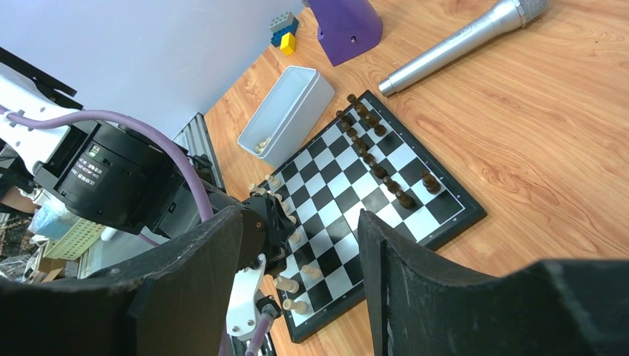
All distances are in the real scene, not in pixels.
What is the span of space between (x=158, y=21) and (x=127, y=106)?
242 millimetres

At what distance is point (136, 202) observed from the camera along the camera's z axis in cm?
25.5

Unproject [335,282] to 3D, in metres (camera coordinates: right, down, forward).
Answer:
(0.031, 0.135, 0.406)

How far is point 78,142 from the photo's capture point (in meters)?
0.249

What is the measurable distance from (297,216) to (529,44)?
1.295ft

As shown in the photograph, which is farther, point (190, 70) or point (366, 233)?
point (190, 70)

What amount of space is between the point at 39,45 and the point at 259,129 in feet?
1.773

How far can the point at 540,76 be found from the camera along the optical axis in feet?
1.254

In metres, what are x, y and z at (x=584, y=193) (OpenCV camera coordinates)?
(0.265, 0.017, 0.306)

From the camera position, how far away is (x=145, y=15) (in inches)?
29.11

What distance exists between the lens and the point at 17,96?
0.274 m

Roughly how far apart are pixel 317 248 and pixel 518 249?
23.9cm

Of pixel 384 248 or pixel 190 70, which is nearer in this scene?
pixel 384 248

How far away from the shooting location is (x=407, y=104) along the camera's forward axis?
1.599ft

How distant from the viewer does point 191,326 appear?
3.48 inches

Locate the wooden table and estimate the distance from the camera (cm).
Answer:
[556, 148], 33.8 cm

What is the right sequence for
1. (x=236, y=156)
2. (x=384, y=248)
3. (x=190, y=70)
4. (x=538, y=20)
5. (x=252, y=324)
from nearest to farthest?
(x=384, y=248) → (x=252, y=324) → (x=538, y=20) → (x=236, y=156) → (x=190, y=70)

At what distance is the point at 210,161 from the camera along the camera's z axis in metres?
0.771
